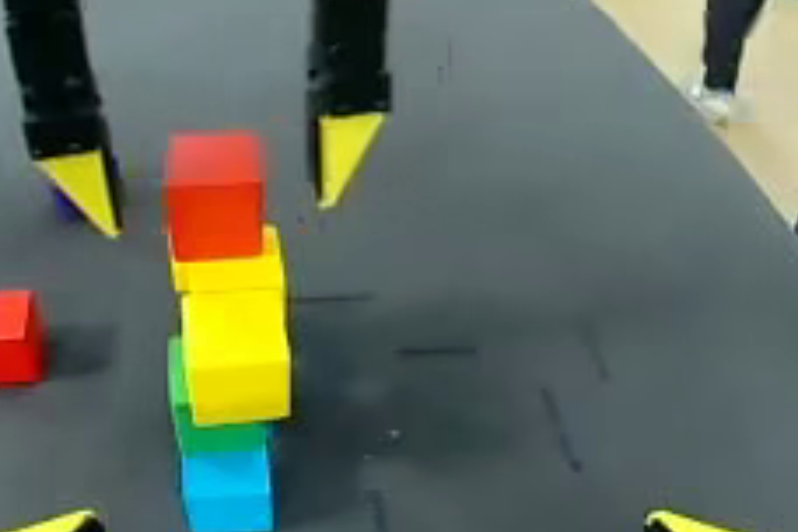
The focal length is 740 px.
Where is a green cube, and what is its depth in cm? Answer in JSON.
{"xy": [194, 439], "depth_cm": 23.9}
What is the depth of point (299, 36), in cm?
58.4
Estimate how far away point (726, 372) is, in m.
0.34
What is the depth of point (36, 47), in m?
0.18
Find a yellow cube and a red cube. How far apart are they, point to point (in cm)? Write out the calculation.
Yellow cube: pixel (232, 327), depth ≈ 21.6 cm
Red cube: pixel (211, 183), depth ≈ 21.7 cm
Offset across the image ≈ 4.3 cm
Depth offset = 21.7 − 21.6 = 0.1 cm
Distance = √(offset across the image² + depth offset²) = √(4.3² + 0.1²) = 4.3 cm
